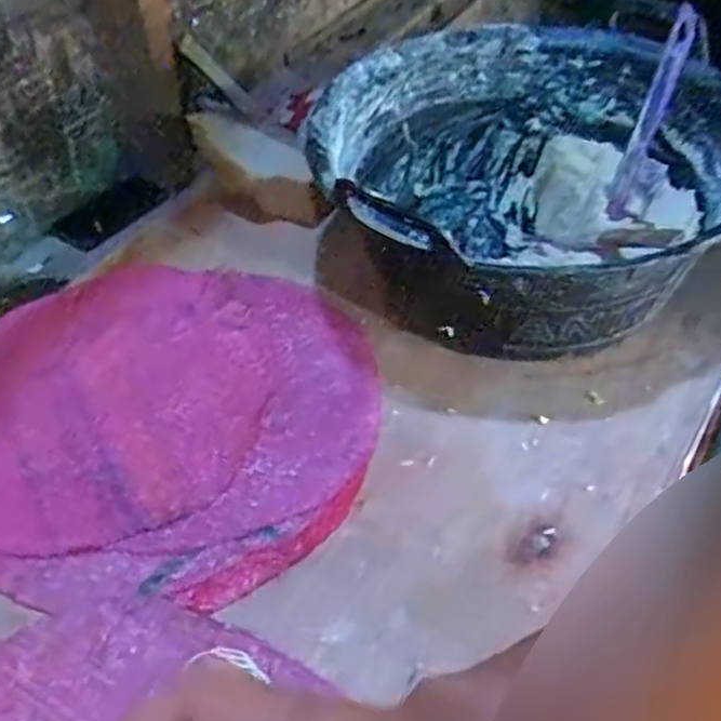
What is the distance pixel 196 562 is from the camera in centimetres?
60.3

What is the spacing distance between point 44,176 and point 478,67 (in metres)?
0.573

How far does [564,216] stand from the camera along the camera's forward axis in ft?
2.498

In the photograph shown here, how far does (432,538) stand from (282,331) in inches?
10.85

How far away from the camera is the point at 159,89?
3.394ft

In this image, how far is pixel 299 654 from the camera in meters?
0.554

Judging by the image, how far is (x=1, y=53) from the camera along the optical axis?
2.978 ft

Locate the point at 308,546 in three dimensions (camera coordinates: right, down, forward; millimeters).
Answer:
(-42, 150, 618)

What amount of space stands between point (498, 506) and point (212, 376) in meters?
0.298

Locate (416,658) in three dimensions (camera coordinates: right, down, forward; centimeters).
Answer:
(4.0, 21.2, 54.2)

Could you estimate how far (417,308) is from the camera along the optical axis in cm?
68.7

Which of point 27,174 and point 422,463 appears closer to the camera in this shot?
point 422,463

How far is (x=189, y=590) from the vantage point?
58.7 centimetres

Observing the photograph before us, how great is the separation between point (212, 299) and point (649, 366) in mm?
440

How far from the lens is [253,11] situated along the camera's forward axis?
1.247 metres

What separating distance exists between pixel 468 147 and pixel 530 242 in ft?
0.494

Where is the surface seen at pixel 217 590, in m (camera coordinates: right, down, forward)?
(-0.110, 0.177, 0.589)

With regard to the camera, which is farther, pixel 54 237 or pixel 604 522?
pixel 54 237

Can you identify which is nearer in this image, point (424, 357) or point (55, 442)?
point (55, 442)

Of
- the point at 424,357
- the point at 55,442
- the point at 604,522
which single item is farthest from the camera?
the point at 424,357

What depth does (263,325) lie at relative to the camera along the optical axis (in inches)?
30.86

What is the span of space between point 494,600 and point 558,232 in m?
0.373

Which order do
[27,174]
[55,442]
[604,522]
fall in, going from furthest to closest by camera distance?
[27,174]
[55,442]
[604,522]
